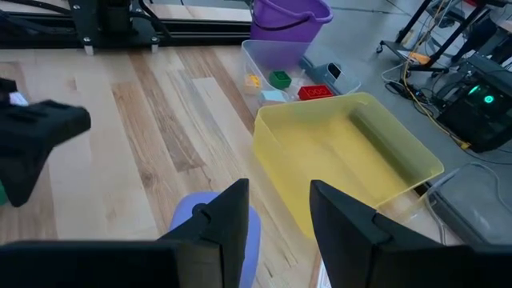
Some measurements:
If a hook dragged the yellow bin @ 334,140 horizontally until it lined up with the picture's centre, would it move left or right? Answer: Left.
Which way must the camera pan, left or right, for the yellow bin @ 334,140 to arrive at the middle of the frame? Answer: Right.
